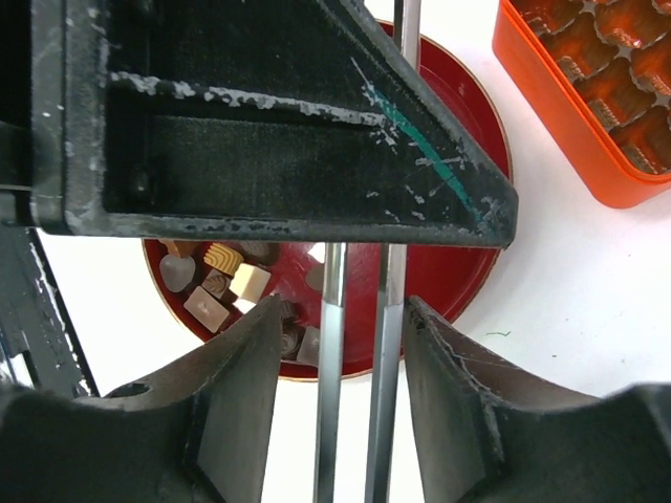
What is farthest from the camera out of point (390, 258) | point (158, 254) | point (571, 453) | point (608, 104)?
point (158, 254)

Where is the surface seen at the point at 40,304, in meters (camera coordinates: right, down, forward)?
(-0.269, 0.048, 0.416)

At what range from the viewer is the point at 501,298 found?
1.093ft

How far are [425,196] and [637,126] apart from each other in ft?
0.963

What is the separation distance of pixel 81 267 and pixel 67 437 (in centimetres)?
43.2

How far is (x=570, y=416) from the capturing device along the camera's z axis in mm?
42

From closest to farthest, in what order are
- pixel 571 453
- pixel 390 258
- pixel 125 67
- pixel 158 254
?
pixel 571 453 → pixel 125 67 → pixel 390 258 → pixel 158 254

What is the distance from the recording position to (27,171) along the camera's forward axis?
0.219ft

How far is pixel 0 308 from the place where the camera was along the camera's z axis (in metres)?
0.422

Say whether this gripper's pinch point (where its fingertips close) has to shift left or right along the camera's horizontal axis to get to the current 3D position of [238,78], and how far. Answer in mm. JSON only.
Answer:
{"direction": "left", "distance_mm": 19}

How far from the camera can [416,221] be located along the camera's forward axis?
90mm

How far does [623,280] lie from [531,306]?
0.067 meters

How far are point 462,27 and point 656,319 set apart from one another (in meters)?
0.277

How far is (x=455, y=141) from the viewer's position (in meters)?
0.090

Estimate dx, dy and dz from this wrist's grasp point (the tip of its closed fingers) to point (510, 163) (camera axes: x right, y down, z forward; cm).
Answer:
(12.5, -8.1, 17.7)

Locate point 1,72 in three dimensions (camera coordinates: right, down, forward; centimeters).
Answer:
(-4.9, -2.6, 6.7)

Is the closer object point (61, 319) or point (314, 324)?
point (314, 324)

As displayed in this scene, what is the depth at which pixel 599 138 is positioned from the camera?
0.958ft

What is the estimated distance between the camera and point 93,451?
43mm

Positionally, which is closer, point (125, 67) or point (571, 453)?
point (571, 453)

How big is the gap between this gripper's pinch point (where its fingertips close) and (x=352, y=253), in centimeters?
21.3

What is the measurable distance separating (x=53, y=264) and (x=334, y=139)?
42.9cm

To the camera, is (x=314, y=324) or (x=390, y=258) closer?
(x=390, y=258)

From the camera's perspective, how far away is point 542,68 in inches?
12.43

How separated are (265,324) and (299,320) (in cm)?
24.3

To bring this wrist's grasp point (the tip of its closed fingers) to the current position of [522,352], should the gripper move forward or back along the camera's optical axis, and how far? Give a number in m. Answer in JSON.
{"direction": "forward", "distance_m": 0.173}

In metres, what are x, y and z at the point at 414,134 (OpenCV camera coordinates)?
(0.016, -0.023, 0.088)
